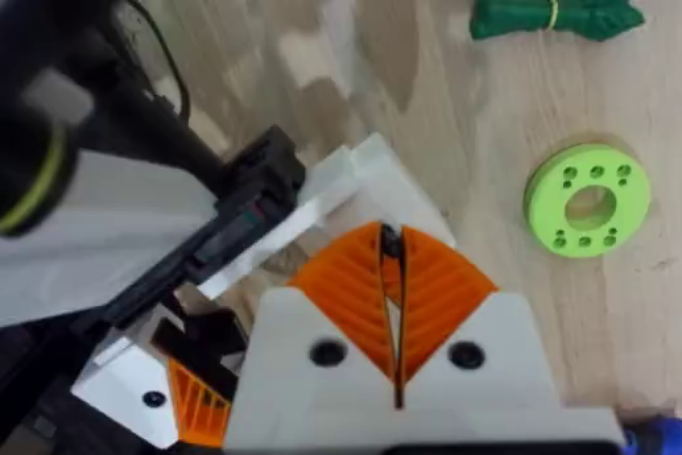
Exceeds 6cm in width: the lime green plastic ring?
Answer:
Yes.
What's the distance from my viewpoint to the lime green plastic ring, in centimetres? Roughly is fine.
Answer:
36
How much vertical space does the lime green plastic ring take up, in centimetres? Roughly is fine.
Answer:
2
